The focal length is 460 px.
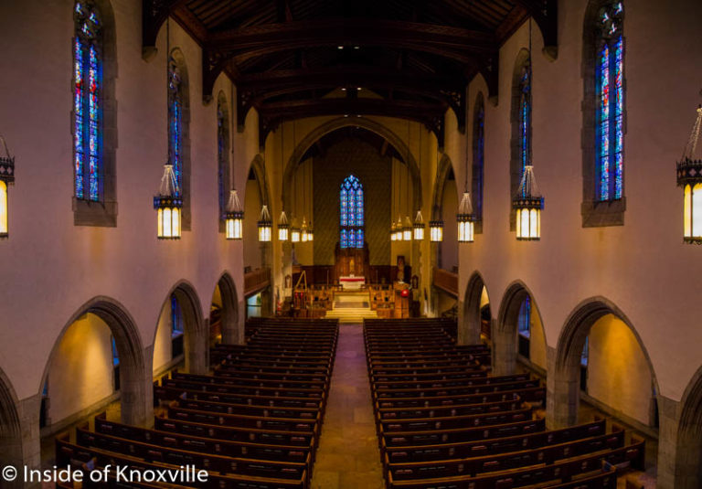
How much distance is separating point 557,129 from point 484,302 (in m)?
14.4

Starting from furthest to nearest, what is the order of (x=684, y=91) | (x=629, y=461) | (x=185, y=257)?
1. (x=185, y=257)
2. (x=629, y=461)
3. (x=684, y=91)

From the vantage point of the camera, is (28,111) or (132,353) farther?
(132,353)

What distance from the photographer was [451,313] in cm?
2538

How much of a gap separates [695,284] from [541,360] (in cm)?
1101

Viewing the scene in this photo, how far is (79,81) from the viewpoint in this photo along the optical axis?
363 inches

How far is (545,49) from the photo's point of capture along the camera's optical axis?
429 inches

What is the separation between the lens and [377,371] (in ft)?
43.1

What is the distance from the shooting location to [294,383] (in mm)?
11945

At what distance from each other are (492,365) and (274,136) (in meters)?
18.3

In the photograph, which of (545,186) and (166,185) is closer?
(166,185)

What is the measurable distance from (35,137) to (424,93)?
14509 millimetres

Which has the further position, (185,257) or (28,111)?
(185,257)

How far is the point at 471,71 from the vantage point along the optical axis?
1744 centimetres

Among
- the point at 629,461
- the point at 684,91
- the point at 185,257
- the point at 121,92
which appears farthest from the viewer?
the point at 185,257

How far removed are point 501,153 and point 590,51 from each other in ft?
16.3

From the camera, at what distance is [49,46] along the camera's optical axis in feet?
25.7

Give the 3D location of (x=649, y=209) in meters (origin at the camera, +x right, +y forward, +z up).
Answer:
(5.06, 7.88, 0.59)

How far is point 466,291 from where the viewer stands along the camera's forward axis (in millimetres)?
18344

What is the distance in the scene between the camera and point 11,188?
7.10 m

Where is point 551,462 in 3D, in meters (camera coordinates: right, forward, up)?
(3.37, 7.80, -3.67)

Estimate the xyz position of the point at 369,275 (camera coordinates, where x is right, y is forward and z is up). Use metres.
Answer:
(1.35, 33.50, -2.24)

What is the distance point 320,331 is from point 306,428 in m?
9.50
